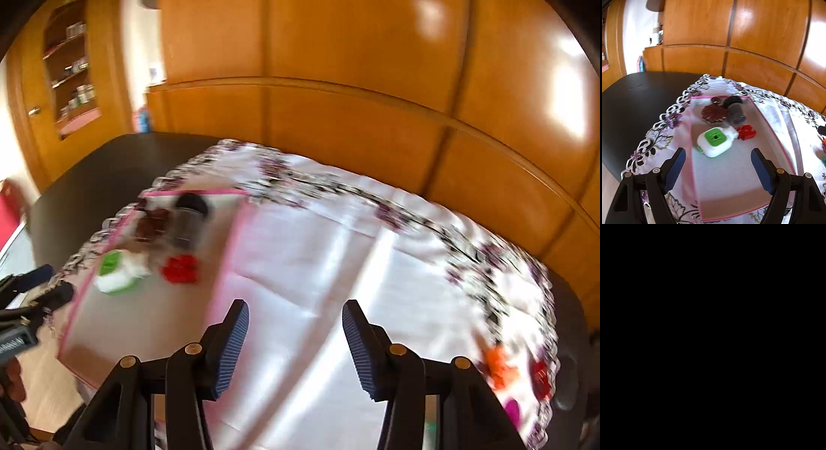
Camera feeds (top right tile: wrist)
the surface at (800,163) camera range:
18.2 centimetres
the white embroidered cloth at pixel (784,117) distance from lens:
32.4 centimetres
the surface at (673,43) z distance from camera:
47.3 centimetres
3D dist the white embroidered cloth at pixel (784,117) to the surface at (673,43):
64.4 centimetres
